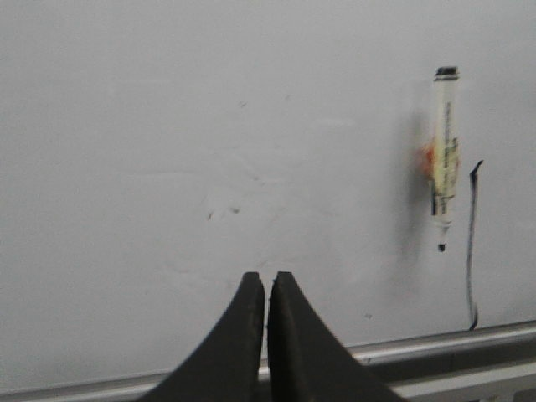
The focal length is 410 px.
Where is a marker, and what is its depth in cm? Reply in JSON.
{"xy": [445, 161], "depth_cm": 29.0}
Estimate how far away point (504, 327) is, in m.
0.372
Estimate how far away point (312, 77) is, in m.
0.278
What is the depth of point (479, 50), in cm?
30.9
